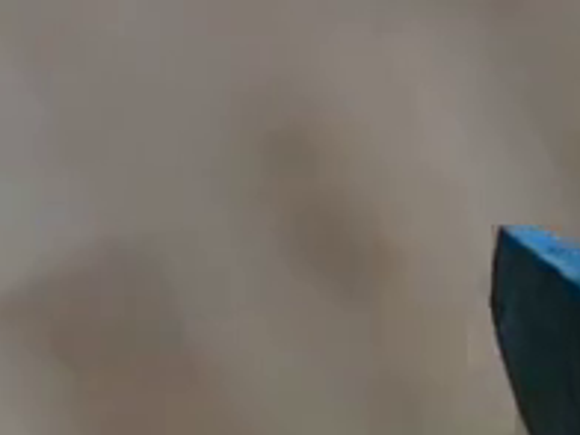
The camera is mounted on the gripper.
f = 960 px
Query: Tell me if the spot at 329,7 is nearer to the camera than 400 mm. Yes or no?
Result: yes
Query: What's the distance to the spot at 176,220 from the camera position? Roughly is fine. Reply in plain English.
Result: 231 mm.
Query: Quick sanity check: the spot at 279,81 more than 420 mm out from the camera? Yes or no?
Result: no
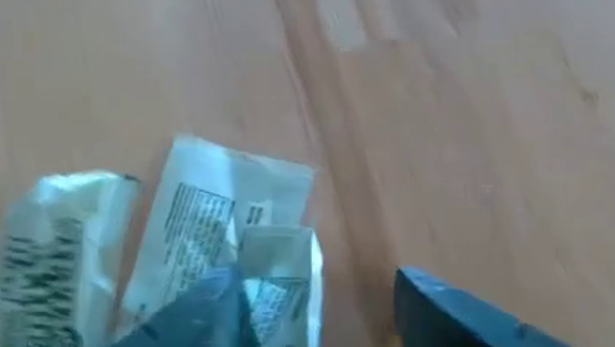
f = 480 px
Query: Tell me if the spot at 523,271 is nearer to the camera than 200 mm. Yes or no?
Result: yes
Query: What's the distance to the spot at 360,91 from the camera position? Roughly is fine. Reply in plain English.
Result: 124 mm.
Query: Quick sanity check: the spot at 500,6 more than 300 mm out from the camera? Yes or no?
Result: no
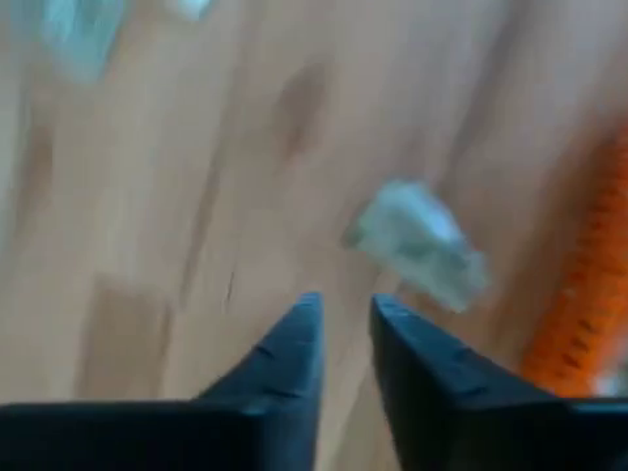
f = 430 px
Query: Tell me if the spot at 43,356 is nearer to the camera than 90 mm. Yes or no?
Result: no
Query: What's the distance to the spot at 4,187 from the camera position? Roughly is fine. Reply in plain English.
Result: 187 mm.
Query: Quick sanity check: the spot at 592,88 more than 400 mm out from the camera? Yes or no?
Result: no
